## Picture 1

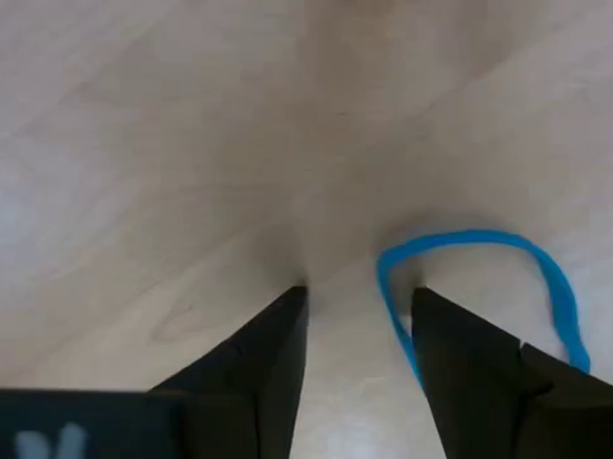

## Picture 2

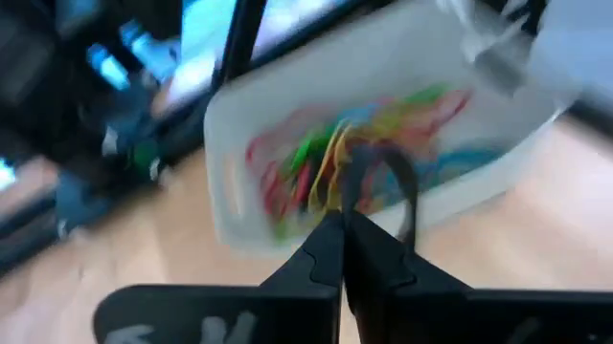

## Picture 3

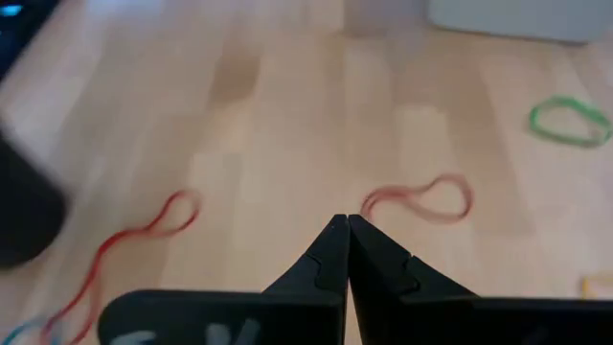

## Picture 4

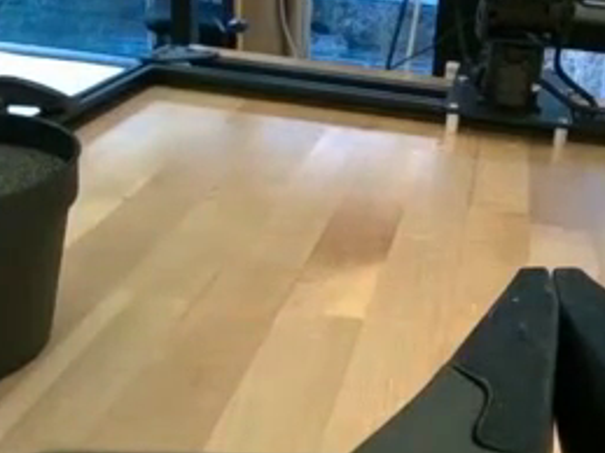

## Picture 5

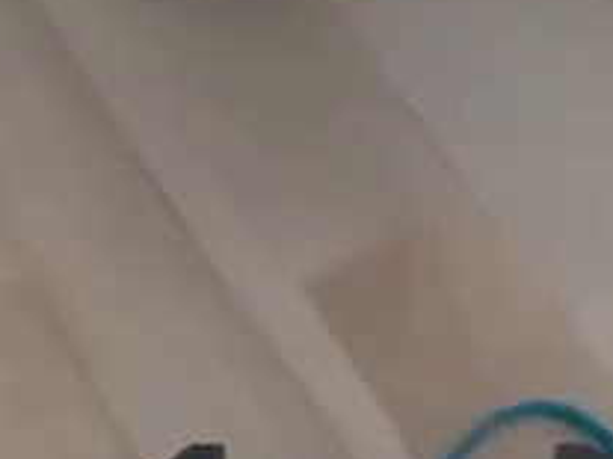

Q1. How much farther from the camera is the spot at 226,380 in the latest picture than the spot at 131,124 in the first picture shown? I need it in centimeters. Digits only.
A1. 7.5

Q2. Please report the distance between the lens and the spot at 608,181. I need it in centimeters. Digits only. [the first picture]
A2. 9.5

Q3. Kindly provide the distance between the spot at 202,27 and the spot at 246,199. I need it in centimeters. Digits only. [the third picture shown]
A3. 24.8

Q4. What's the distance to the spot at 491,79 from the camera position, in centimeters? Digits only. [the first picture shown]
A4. 8.7

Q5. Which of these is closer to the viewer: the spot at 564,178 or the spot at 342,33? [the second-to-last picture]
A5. spot at 564,178

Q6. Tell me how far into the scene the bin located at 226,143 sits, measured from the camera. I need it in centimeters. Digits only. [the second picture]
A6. 24.4

